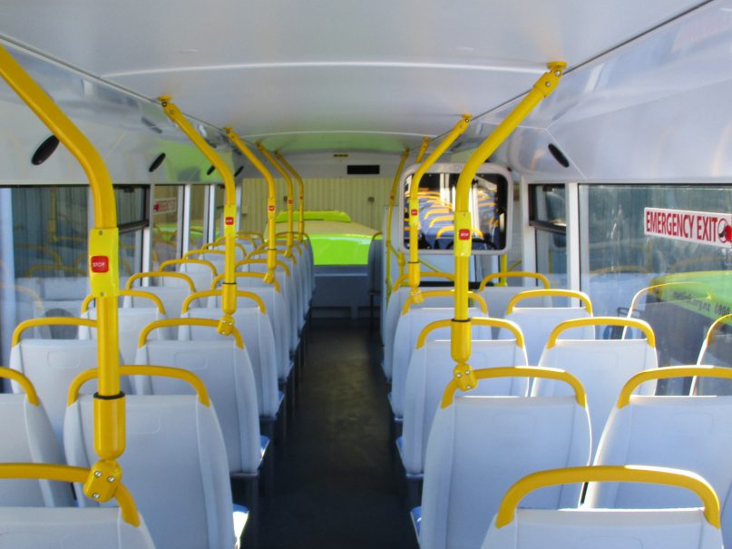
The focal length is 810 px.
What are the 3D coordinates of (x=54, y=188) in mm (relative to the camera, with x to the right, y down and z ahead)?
(-2437, -675, 6185)

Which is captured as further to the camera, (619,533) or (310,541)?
(310,541)

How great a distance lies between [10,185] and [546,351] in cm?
306

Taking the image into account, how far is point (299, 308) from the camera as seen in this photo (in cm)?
862

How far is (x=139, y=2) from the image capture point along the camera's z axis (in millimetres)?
2104

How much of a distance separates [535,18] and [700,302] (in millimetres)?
3085

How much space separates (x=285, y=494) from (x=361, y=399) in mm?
2308

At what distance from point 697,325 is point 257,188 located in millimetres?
13376

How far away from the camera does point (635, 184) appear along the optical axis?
5.59 m

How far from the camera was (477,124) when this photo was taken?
579 cm

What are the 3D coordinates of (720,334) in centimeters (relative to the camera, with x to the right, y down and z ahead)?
(199, 34, 465)

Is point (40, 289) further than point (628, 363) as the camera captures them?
Yes

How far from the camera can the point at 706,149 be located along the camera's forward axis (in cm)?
372

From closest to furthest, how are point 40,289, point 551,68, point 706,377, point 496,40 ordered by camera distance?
point 496,40 < point 551,68 < point 706,377 < point 40,289

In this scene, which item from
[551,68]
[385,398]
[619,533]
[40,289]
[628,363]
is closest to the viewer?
[619,533]

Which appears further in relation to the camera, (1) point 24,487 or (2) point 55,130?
(1) point 24,487

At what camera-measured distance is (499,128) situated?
10.0 feet

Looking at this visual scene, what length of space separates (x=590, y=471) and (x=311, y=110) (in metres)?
3.72

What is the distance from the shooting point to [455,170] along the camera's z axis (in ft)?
26.4

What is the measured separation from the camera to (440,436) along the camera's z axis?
2779 millimetres

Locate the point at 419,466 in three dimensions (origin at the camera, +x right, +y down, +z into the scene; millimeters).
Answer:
(256, 926, 3894)

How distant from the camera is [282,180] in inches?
609

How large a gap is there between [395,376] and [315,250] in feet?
25.9
